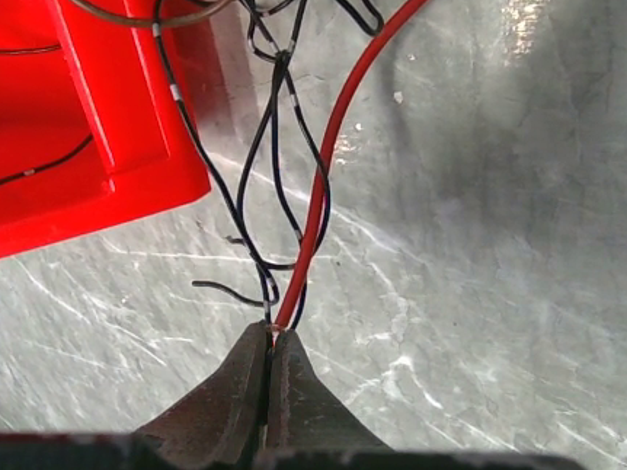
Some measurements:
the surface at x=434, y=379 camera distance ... 19.9 centimeters
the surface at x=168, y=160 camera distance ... 16.5 centimeters
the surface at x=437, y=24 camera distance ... 14.4 centimeters
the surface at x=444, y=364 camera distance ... 19.4 centimeters
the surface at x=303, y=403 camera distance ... 9.1 centimeters
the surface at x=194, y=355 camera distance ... 27.1 centimeters
